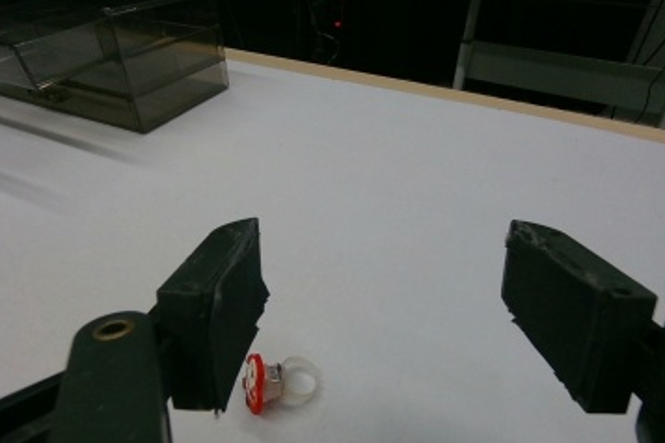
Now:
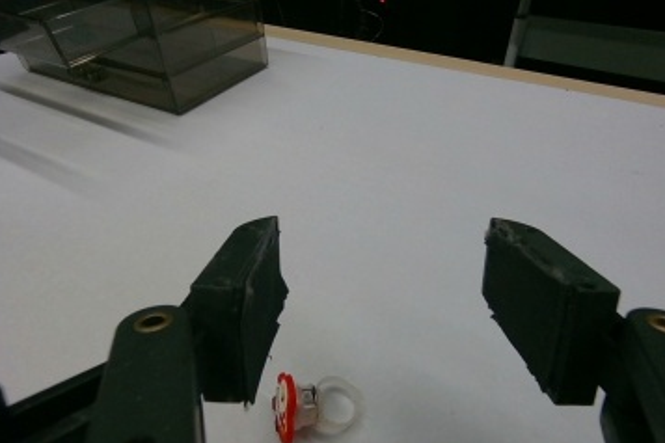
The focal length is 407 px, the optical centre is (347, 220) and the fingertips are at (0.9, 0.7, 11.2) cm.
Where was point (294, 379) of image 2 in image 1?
[262, 357]
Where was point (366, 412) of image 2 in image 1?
[325, 385]
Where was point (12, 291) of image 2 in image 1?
out of view
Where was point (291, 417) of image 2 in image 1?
[260, 390]
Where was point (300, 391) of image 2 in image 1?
[267, 368]
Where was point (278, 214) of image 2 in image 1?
[258, 217]
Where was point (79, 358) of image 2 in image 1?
[57, 356]
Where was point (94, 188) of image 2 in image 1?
[60, 203]
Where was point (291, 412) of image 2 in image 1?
[260, 385]
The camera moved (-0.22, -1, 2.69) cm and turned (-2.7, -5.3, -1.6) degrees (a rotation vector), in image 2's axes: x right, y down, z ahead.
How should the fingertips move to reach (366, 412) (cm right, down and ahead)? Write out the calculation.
Same point in image 1: (325, 385)
Lens distortion: small
Corrected for the turn = (325, 385) rotated by (2.7, 5.3, 1.6) degrees = (358, 363)
Parallax in y = 363 − 412 = -49 px
Pixels from centre = 363 − 220 = 143 px
Depth = (focal length × move down − pixels from centre × move ahead) ÷ parallax = (407 × (-1) − 143 × 2.69) ÷ (-49) = (-407 − 384.67) ÷ (-49) = -791.67 ÷ (-49) = 16.2 cm
Right of the camera = (x − centre x) × depth ÷ focal length = (366 − 347) × 16.2 ÷ 407 = 0.8 cm
Down from the camera = (y − centre y) × depth ÷ focal length = (412 − 220) × 16.2 ÷ 407 = 7.6 cm
Offset = (right, down, depth) − fingertips = (0.8, 7.6, 16.2) − (0.9, 0.7, 11.2) = (-0.1, 6.9, 5.0) cm
Is that point where the fingertips would close? no
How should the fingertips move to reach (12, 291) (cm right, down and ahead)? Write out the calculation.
Same point in image 1: out of view, so can't triangulate
Estimated depth ≈ 20.9 cm
Right of the camera ≈ -17.5 cm
Down from the camera ≈ 3.7 cm
Offset = (right, down, depth) − fingertips = (-17.5, 3.7, 20.9) − (0.9, 0.7, 11.2) = (-18.4, 3.0, 9.7) cm
Is that point where the fingertips would close? no
